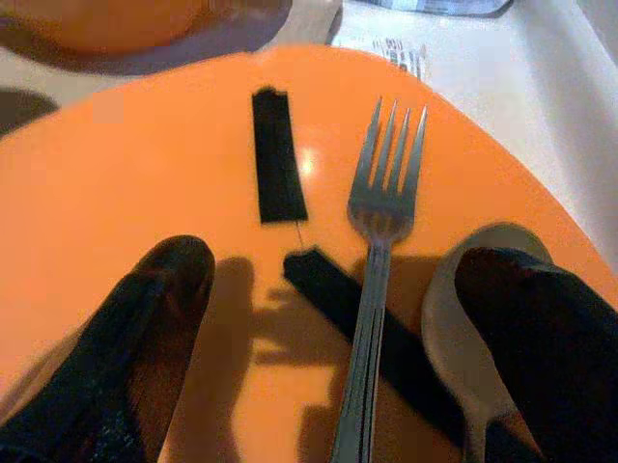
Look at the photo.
Query: Of the two, the fork at x=378, y=290 and the spot at x=154, y=324, which is closest to the camera?
Result: The spot at x=154, y=324
Query: Of the two, the spoon bowl at x=464, y=319 and the spot at x=143, y=440, which is closest to the camera?
Result: The spot at x=143, y=440
Query: Of the two, the short black strip at x=277, y=155 and the longer black strip at x=333, y=290, which is closest to the camera?
Result: The longer black strip
Query: Of the two, the spot at x=344, y=58 and the spot at x=446, y=431, which is closest to the camera?
Result: The spot at x=446, y=431
Query: Of the two, the spot at x=277, y=92 and the spot at x=416, y=318, which is closest to the camera?
Result: The spot at x=416, y=318
